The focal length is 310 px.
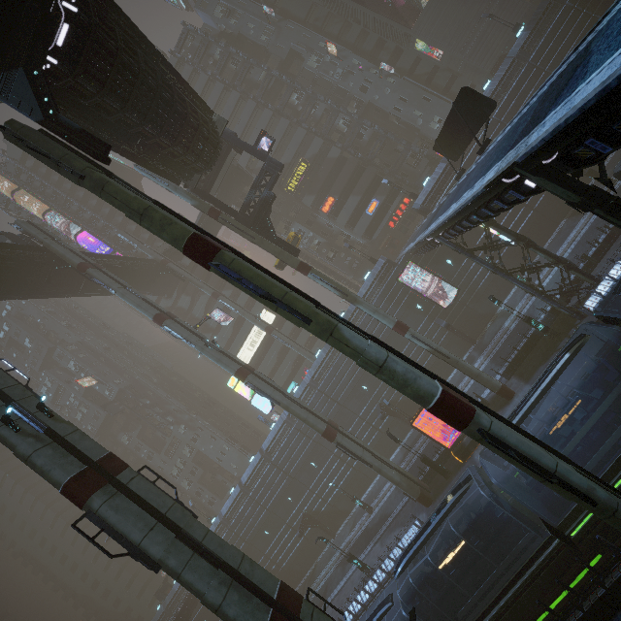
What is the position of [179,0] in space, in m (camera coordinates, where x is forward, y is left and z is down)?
(62.00, 26.25, -61.90)

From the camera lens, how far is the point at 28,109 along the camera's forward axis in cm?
1120

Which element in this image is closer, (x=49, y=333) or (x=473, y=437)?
(x=473, y=437)

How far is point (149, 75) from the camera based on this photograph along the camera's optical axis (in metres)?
15.5

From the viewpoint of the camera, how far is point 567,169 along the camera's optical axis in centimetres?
827

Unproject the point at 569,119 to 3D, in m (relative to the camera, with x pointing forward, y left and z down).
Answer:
(5.95, -4.95, -3.65)

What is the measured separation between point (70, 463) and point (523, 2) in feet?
218

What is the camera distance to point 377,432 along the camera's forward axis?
37969mm

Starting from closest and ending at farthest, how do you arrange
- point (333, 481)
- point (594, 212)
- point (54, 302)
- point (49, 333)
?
point (594, 212) → point (333, 481) → point (49, 333) → point (54, 302)

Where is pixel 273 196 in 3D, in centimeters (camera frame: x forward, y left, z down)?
(2606, 314, -957)

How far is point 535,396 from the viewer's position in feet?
43.5

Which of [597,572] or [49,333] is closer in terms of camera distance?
[597,572]

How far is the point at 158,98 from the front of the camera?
16094 millimetres

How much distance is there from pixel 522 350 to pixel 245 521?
40.4m

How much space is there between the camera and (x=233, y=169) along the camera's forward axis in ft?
142

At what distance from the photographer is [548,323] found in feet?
79.2

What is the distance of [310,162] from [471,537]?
4606 cm

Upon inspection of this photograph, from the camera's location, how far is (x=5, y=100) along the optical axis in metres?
11.4

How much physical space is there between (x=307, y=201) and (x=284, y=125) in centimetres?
1168

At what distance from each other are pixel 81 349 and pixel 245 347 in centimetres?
3591

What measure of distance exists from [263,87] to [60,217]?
43458 mm

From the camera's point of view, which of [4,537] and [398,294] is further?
[4,537]

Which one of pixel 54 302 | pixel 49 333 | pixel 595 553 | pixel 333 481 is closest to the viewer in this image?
pixel 595 553
